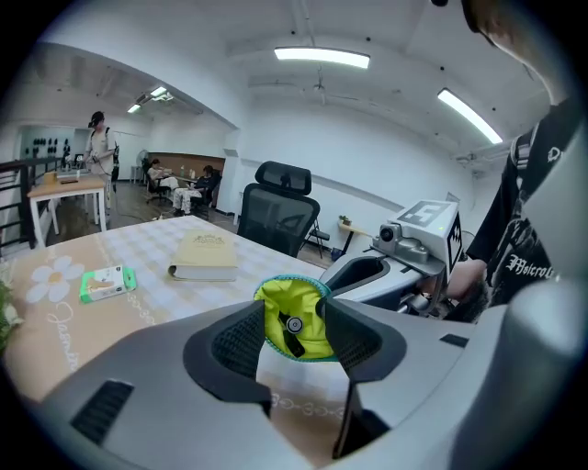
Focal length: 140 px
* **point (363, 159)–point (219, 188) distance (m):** 3.56
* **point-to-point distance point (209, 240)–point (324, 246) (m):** 2.94
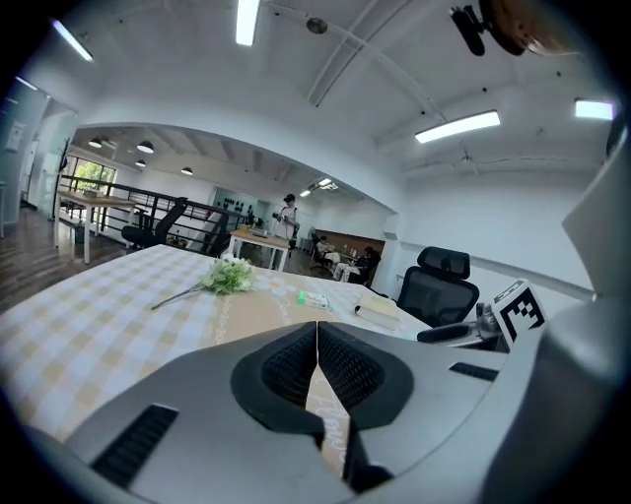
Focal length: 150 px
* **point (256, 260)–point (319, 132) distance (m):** 3.31
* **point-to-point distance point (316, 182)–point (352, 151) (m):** 2.62
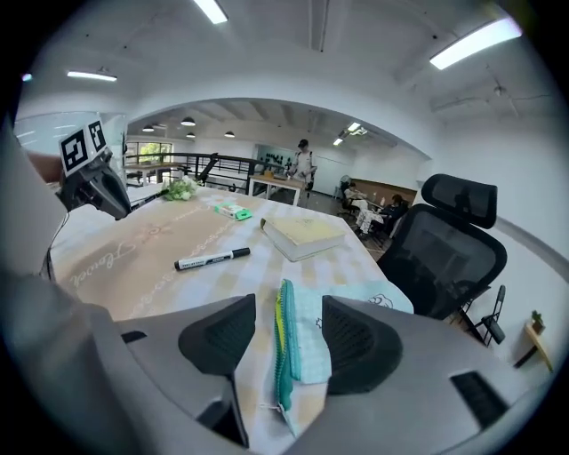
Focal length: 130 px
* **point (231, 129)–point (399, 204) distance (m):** 6.15
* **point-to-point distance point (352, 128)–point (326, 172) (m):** 1.99
